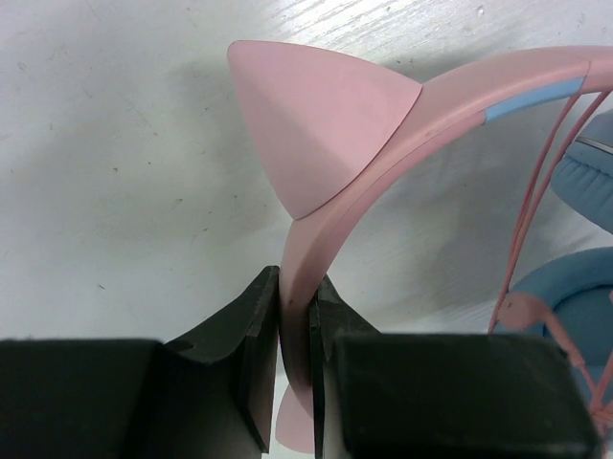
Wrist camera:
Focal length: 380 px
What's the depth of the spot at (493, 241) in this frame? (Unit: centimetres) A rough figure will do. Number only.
20
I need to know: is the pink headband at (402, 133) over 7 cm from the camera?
yes
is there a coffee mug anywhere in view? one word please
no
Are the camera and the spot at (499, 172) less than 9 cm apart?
no
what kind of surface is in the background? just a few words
a scuffed, whitish flat surface
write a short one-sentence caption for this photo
a black gripper holds the band of a pink and blue cat-ear headset.
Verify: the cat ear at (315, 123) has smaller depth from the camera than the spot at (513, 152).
yes
